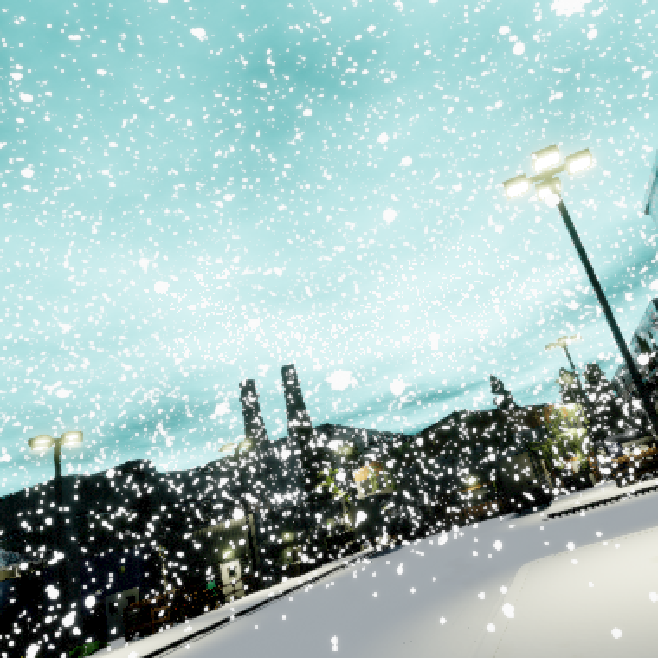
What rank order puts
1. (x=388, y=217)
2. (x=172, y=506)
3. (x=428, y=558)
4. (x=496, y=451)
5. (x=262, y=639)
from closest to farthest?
(x=388, y=217) → (x=262, y=639) → (x=428, y=558) → (x=172, y=506) → (x=496, y=451)

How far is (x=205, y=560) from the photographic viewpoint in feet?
139

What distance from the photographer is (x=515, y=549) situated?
22.8m

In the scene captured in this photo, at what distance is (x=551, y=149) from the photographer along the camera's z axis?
43.9ft

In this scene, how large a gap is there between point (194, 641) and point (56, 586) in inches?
608

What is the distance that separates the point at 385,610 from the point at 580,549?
6.41m

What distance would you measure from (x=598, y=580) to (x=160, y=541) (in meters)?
37.0

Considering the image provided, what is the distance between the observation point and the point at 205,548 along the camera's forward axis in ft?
139

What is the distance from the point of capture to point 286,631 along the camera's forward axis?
2037 cm

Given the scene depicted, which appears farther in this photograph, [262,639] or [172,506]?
[172,506]

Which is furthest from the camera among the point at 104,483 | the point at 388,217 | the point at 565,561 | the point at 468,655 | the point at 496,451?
the point at 496,451

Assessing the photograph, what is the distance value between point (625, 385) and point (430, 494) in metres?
28.7

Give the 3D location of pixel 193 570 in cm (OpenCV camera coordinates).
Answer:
(-925, 1701, 4258)

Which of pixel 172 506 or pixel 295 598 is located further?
pixel 172 506

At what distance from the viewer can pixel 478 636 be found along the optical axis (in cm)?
1119

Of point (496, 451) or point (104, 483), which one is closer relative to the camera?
point (104, 483)

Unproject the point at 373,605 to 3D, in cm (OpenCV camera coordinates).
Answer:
(172, 951, 2003)

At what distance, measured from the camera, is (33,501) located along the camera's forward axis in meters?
39.2

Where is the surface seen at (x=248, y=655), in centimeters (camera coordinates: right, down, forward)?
(-223, 972, 1793)

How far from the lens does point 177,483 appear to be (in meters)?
48.3

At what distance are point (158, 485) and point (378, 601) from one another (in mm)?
27965

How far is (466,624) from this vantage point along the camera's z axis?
42.2ft

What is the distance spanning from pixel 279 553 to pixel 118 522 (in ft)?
37.8
